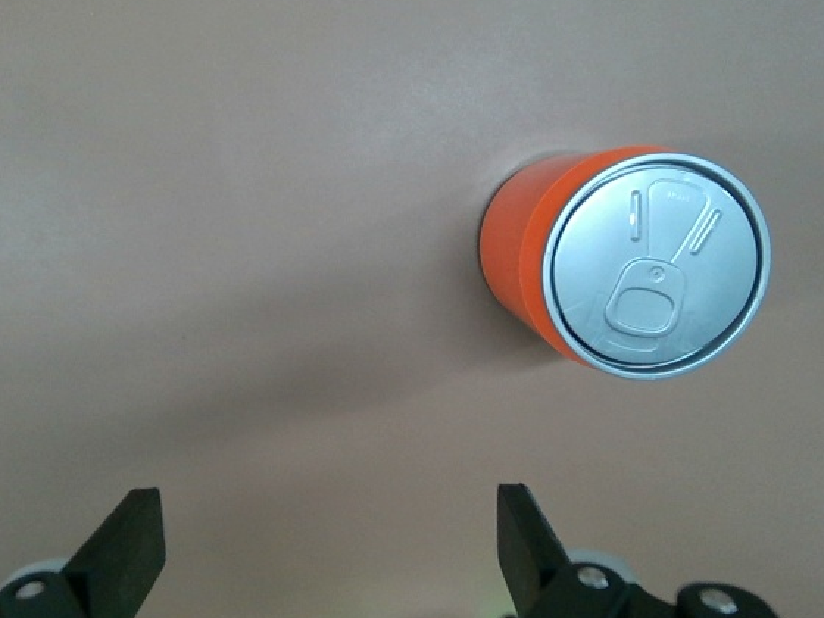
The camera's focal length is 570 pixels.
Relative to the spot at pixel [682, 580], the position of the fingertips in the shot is higher.
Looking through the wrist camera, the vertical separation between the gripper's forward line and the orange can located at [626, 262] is 0.05 m up.
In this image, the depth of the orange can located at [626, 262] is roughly 0.41 m.
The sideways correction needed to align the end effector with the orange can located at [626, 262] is 0.20 m to the right.
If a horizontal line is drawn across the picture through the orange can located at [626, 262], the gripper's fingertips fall below it.
